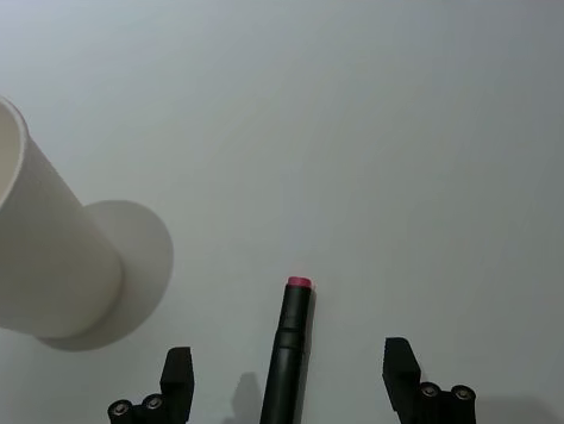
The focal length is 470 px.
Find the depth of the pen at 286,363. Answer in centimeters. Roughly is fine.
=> About 22 centimeters from the camera.
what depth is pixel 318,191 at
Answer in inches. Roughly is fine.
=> That's 11 inches.
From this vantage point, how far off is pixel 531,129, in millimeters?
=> It's 289 millimeters away.
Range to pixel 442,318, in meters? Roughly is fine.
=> About 0.24 meters from the camera.
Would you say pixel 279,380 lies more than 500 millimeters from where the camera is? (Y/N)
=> N
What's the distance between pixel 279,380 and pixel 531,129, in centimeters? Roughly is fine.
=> It comes to 21 centimeters.
